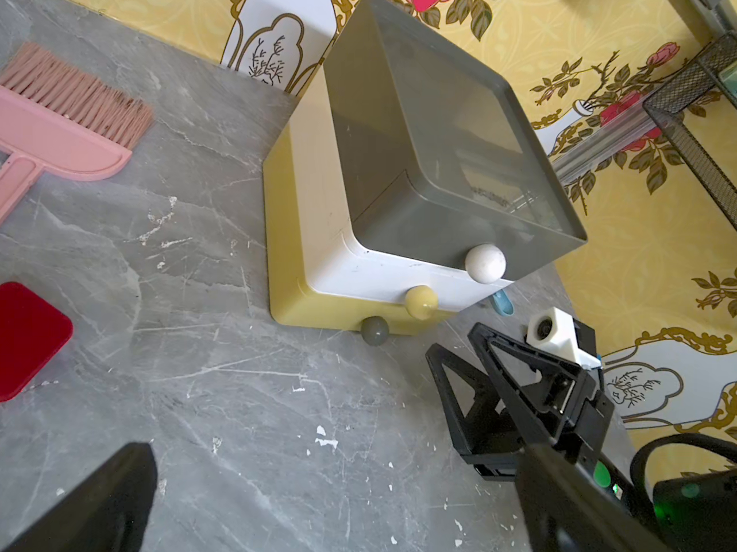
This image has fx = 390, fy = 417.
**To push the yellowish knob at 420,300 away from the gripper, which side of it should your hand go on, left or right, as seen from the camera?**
left

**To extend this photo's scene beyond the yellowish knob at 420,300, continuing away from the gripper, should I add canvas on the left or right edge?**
right

